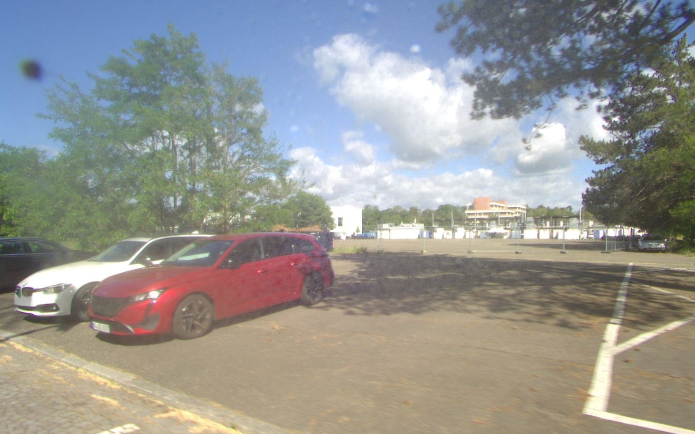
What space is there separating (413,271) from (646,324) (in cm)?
754

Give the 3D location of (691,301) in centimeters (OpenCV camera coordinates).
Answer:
(648, 154, 777)

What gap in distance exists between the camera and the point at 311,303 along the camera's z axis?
7960 millimetres

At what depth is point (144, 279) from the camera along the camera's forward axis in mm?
5759

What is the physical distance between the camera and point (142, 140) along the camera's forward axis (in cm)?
1644

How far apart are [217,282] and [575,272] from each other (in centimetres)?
1104

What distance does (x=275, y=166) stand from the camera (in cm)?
2322

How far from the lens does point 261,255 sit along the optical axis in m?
7.43

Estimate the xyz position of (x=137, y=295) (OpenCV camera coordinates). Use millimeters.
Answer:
(-2855, 1022, 5489)

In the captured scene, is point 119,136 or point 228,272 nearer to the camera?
point 228,272

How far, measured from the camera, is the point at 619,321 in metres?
6.38

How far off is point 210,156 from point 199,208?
170 inches

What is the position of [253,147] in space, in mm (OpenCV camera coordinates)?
(-4801, -3403, 21068)

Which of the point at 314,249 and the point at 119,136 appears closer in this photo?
the point at 314,249

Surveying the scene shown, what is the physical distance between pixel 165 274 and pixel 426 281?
273 inches

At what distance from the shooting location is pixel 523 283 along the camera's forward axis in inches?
402

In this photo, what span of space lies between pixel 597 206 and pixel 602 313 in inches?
1633

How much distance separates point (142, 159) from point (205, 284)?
41.6 feet

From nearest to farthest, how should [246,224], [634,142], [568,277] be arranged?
[568,277], [246,224], [634,142]

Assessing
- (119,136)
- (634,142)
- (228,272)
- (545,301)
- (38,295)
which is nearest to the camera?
(228,272)

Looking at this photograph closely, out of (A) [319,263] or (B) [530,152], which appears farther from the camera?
(B) [530,152]

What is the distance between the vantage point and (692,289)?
9300 millimetres

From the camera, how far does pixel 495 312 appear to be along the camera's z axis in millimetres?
7198
